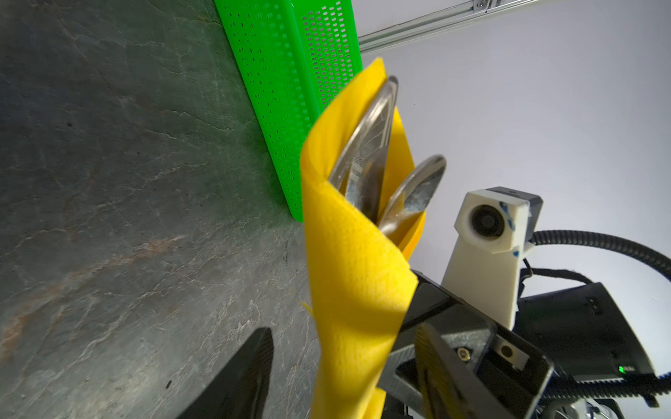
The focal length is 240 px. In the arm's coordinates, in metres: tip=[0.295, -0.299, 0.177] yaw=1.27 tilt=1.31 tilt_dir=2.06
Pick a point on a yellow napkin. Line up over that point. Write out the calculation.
Yellow napkin: at (362, 278)
Going straight down, the gripper lands at: (95, 322)
Gap right in the image ≈ -0.031 m (measured parallel to the ground, though from here the point appears right of the landing spot)
Gap up in the image ≈ 0.022 m
Image right, in the arm's axes = (cos(yaw), sin(yaw)) = (cos(1.27), sin(1.27)) = (0.296, 0.955)
Image up, in the arm's axes = (-sin(yaw), cos(yaw)) = (-0.955, 0.296)
Move = gap right × image right + gap up × image up = -0.031 × (0.296, 0.955) + 0.022 × (-0.955, 0.296) = (-0.030, -0.023) m
New position = tip + move = (0.295, -0.299) + (-0.030, -0.023) = (0.265, -0.322) m
Length of the move = √((-0.030)² + (-0.023)²) = 0.038 m
Lined up already (within 0.02 m)? 0.038 ≥ 0.02, so no
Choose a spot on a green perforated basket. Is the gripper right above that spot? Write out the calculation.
Green perforated basket: at (294, 44)
Going straight down, the gripper lands at: (95, 322)
Gap right in the image ≈ 0.045 m
Gap up in the image ≈ 0.215 m
Image right, in the arm's axes = (cos(yaw), sin(yaw)) = (cos(1.27), sin(1.27)) = (0.296, 0.955)
Image up, in the arm's axes = (-sin(yaw), cos(yaw)) = (-0.955, 0.296)
Move = gap right × image right + gap up × image up = 0.045 × (0.296, 0.955) + 0.215 × (-0.955, 0.296) = (-0.192, 0.107) m
New position = tip + move = (0.295, -0.299) + (-0.192, 0.107) = (0.103, -0.192) m
Length of the move = √((-0.192)² + 0.107²) = 0.220 m
Lined up (within 0.02 m)? 0.220 ≥ 0.02, so no
